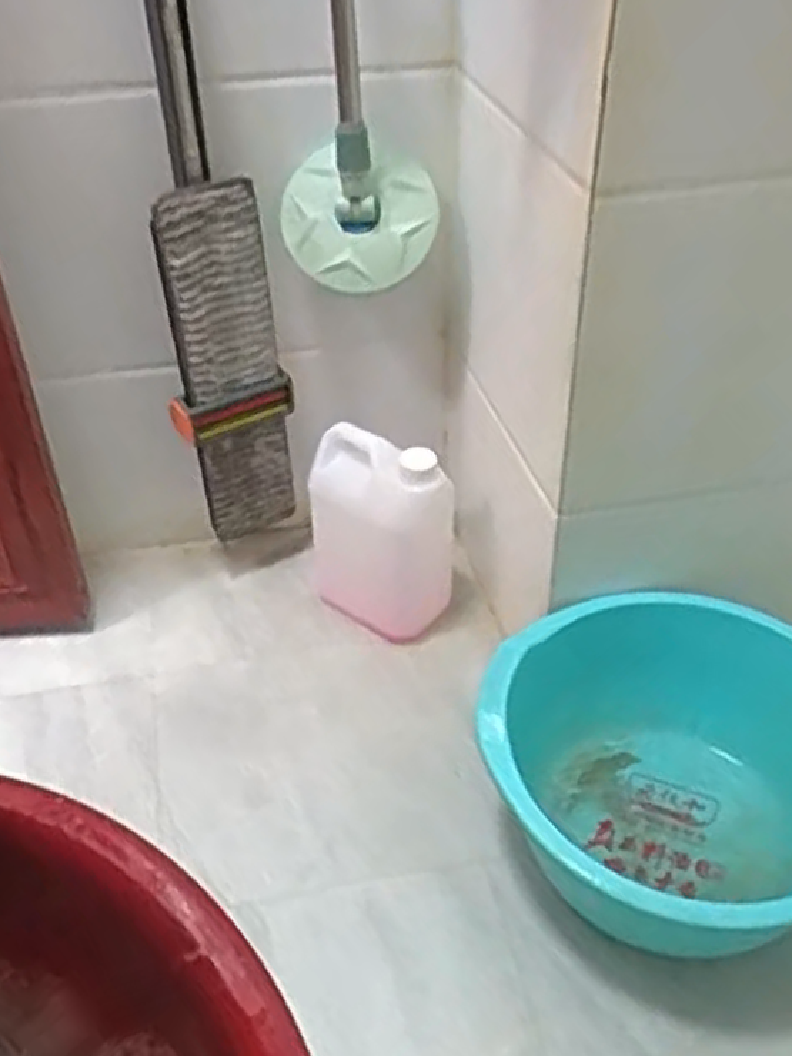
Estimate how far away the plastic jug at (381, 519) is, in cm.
114.1
